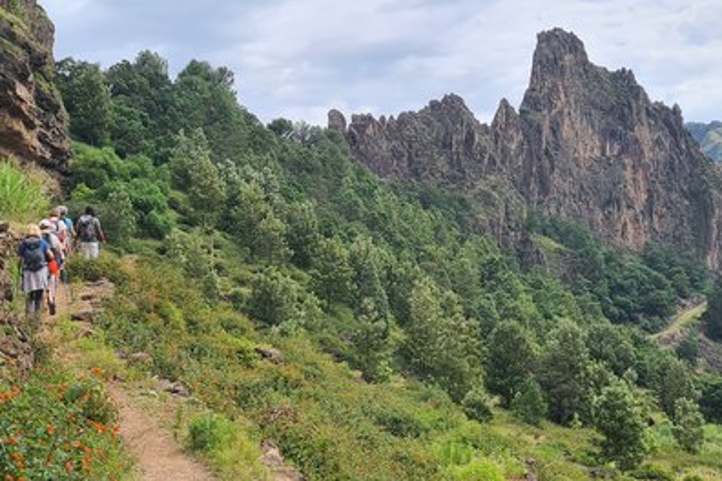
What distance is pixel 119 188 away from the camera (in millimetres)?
44803

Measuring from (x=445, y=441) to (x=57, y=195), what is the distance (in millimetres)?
31976

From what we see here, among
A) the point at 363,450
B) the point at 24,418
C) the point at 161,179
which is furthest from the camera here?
the point at 161,179

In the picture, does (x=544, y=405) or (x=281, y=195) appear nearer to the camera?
(x=544, y=405)

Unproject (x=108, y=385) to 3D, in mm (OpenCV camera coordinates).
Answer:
(-4809, 2749, 14340)

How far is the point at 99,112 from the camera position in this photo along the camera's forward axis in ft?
217

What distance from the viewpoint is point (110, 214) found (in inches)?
1580

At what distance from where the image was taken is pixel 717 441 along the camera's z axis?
5595 centimetres

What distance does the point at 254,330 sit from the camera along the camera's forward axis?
27616 mm

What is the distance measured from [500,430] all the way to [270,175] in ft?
168

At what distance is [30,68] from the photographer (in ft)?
143

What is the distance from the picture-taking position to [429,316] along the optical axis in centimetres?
4875

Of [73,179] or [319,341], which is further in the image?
[73,179]

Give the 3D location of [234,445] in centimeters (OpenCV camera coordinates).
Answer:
(-214, 349, 1272)

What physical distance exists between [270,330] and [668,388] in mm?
51135

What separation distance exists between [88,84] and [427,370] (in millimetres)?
41183

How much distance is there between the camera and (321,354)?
34051 mm

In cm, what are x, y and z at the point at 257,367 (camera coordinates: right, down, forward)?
(-272, 336, 1975)

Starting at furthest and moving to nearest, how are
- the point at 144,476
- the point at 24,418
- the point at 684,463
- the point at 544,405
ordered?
the point at 544,405, the point at 684,463, the point at 144,476, the point at 24,418

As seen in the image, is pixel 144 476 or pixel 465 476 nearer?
pixel 144 476

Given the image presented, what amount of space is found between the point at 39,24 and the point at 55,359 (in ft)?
192

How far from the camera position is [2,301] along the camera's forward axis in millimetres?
12751

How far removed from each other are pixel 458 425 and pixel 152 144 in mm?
54485
